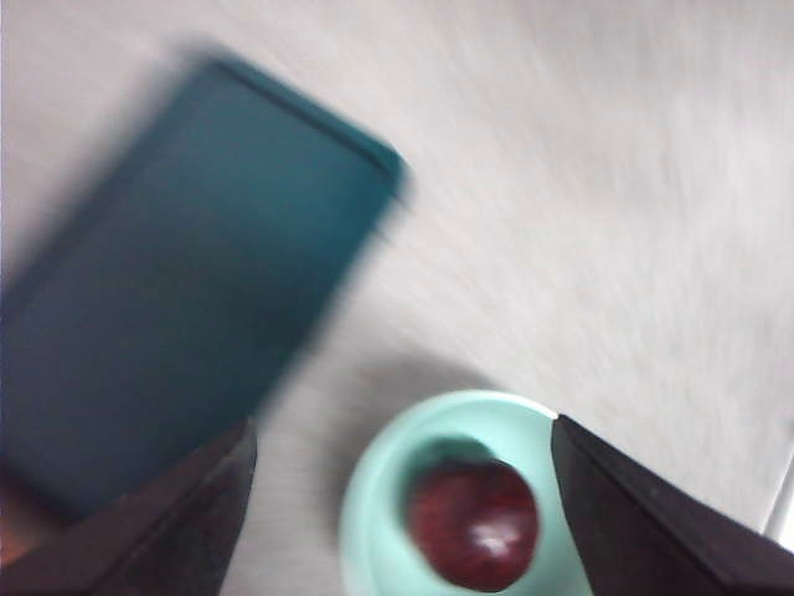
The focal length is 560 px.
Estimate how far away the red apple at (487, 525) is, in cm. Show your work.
True size ≈ 5.8 cm
Edges: (408, 525), (537, 525)
Apparent size = 537 - 408 = 129 px
Distance = focal length × true size / apparent size = 560 × 5.8 / 129 = 25.2 cm
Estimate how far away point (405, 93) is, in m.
0.355
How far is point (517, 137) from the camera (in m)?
0.351
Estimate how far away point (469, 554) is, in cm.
24.3
